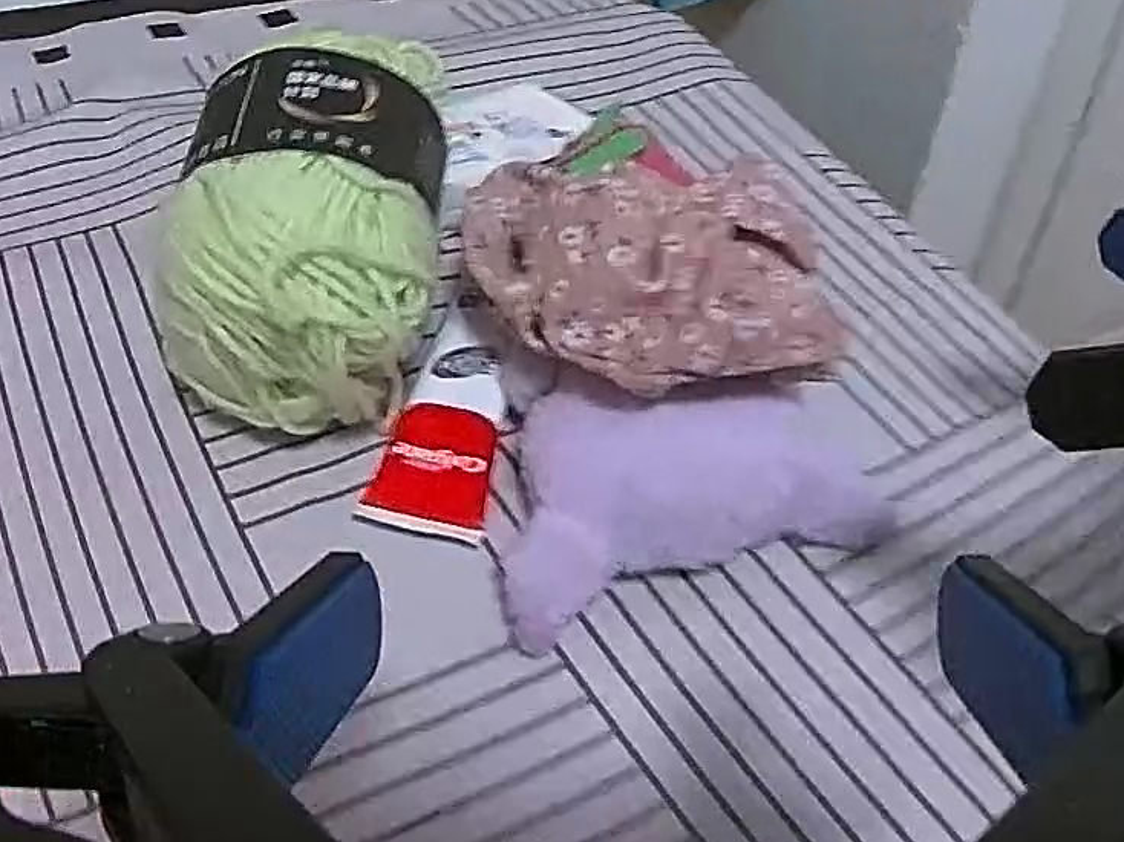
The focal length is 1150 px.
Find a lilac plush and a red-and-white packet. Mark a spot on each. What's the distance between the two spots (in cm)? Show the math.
Lilac plush: pixel (682, 504), depth ≈ 26.9 cm
Red-and-white packet: pixel (432, 458), depth ≈ 29.4 cm
Difference in the image plane ≈ 6.5 cm
Depth difference = 29.4 - 26.9 = 2.5 cm
Distance = √(difference in the image plane² + depth difference²) = √(6.5² + 2.5²) = 7.0 cm
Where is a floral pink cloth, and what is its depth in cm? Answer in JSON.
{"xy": [659, 274], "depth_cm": 26.9}
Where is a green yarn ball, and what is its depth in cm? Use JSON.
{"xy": [307, 267], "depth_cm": 25.7}
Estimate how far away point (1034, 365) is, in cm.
37.2
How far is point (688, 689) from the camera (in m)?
0.259
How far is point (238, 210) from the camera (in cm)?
26.0
